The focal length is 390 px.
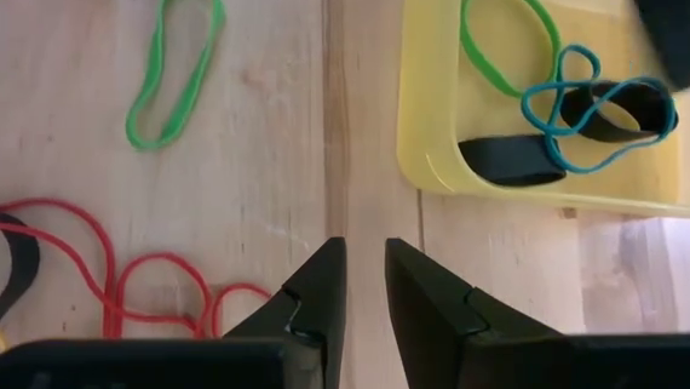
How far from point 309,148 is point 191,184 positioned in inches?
2.04

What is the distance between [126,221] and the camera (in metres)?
0.155

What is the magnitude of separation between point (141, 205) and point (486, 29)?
0.600 feet

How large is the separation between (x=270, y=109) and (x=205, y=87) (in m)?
0.029

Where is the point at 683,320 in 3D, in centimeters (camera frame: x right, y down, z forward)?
(18.0, 6.7, 21.3)

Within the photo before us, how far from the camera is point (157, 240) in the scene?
0.157 metres

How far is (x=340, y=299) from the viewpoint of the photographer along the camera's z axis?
0.074m

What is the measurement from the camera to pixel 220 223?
163 millimetres

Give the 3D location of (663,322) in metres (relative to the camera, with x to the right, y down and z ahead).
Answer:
(0.168, 0.068, 0.210)

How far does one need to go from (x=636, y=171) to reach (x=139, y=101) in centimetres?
24.9

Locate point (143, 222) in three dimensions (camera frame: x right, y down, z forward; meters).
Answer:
(-0.081, 0.011, 0.156)

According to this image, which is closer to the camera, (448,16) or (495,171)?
(448,16)

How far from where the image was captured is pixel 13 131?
5.83 inches

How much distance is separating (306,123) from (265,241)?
0.055m

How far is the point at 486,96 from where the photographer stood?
0.648ft

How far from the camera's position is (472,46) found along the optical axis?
19.3cm

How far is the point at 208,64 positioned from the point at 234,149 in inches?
1.51

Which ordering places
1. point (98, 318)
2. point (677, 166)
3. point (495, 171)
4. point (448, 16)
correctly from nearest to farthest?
point (448, 16) → point (98, 318) → point (495, 171) → point (677, 166)

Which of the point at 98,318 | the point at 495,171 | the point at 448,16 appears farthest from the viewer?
the point at 495,171

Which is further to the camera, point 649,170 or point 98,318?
point 649,170

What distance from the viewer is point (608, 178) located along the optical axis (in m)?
0.209

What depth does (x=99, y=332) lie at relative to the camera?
0.149 m

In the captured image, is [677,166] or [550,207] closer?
[550,207]
